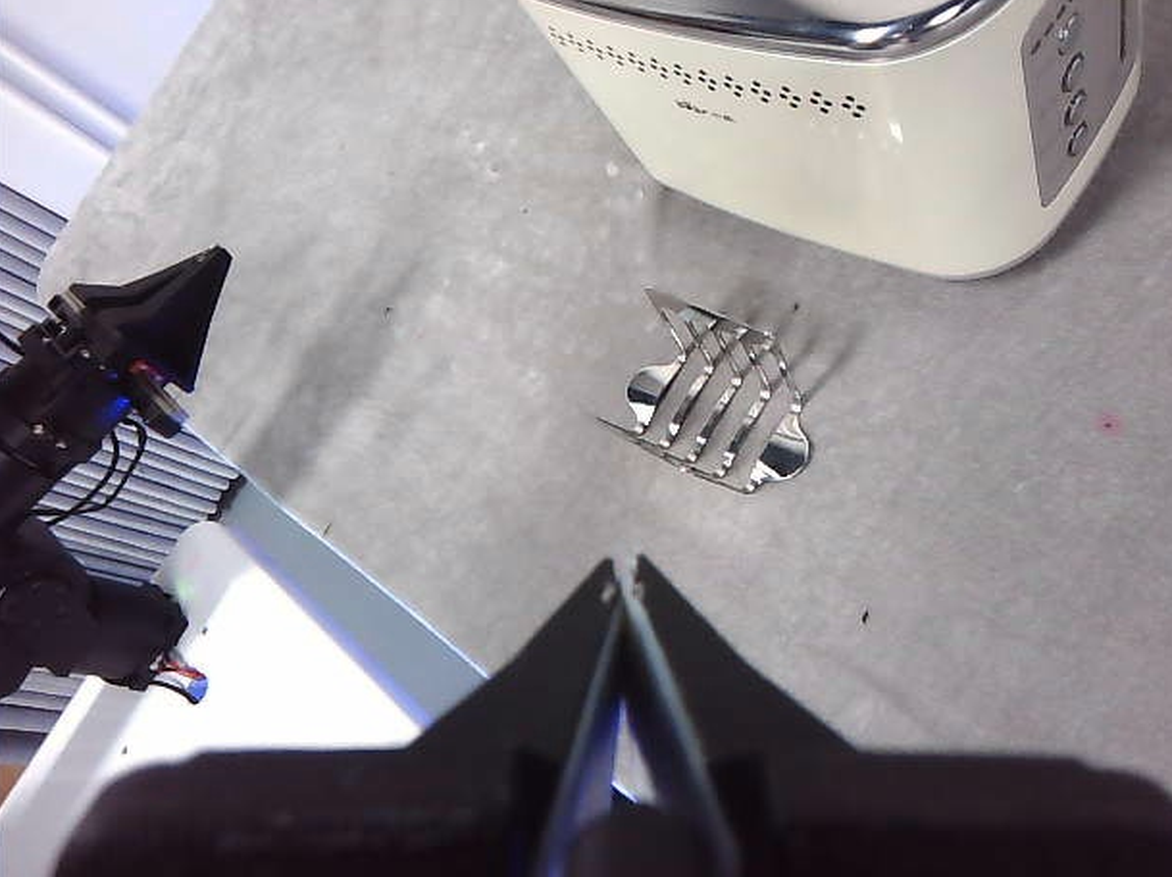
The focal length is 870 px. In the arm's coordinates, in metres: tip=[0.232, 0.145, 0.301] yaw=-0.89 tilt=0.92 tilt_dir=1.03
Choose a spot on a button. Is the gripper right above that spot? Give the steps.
Button: at (1074, 70)
Where the gripper would land: (913, 781)
Error right in the picture ≈ 0.108 m
Error up in the picture ≈ 0.230 m
Picture right, in the arm's axes = (cos(yaw), sin(yaw)) = (cos(-0.89), sin(-0.89)) = (0.629, -0.777)
Picture up, in the arm's axes = (-sin(yaw), cos(yaw)) = (0.777, 0.629)
Move = error right × picture right + error up × picture up = 0.108 × (0.629, -0.777) + 0.230 × (0.777, 0.629) = (0.247, 0.061) m
Goal = tip + move = (0.232, 0.145) + (0.247, 0.061) = (0.479, 0.206) m
Length of the move = √(0.247² + 0.061²) = 0.254 m
Lined up (within 0.02 m)? 0.254 ≥ 0.02, so no
